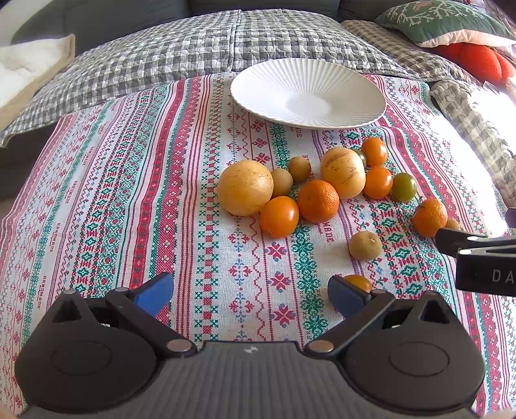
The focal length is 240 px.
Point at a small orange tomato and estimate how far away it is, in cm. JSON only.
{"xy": [280, 213], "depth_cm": 19.5}
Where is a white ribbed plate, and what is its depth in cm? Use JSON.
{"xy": [296, 92], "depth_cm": 32.4}
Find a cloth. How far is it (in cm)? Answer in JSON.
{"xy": [117, 204], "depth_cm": 23.6}
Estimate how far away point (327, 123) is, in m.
0.251
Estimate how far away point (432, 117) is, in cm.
29.8
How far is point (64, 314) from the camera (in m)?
0.068
